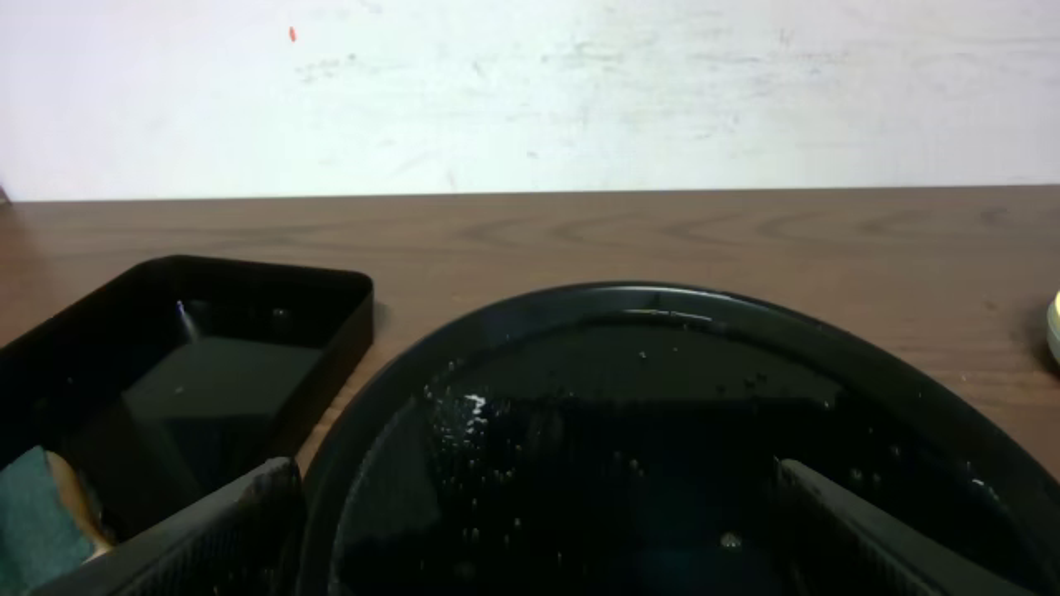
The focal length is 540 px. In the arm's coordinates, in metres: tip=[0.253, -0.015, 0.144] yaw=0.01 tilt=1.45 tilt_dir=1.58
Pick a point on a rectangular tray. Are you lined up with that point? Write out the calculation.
Rectangular tray: at (171, 383)
Spot straight below the gripper: below the image
Gap right in the image ≈ -0.236 m
Gap up in the image ≈ 0.202 m
Image right, in the arm's axes = (cos(yaw), sin(yaw)) = (cos(0.01), sin(0.01)) = (1.000, 0.010)
Image up, in the arm's axes = (-sin(yaw), cos(yaw)) = (-0.010, 1.000)
Move = gap right × image right + gap up × image up = -0.236 × (1.000, 0.010) + 0.202 × (-0.010, 1.000) = (-0.238, 0.200) m
Goal = tip + move = (0.253, -0.015) + (-0.238, 0.200) = (0.015, 0.185) m
Distance to move = √((-0.238)² + 0.200²) = 0.311 m
Lined up (within 0.02 m)? 0.311 ≥ 0.02, so no
